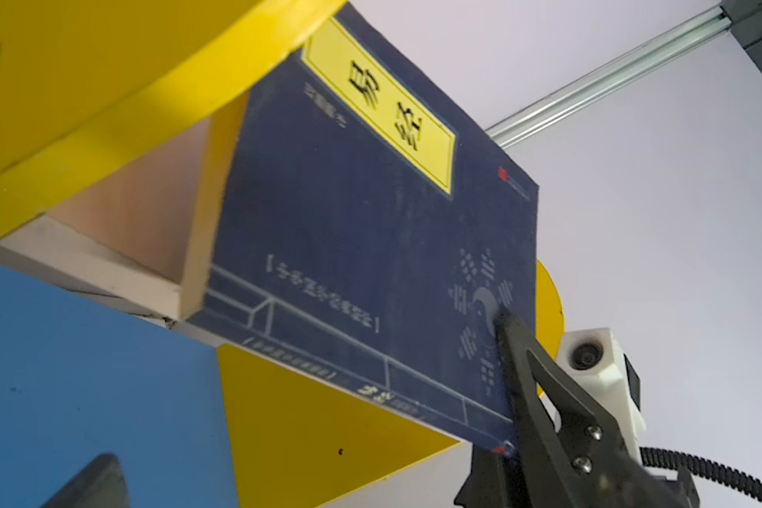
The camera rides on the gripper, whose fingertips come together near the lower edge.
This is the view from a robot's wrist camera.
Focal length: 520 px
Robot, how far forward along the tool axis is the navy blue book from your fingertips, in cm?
9.3 cm along the approach axis.
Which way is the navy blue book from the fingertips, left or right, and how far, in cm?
Should be 0.4 cm to the right.
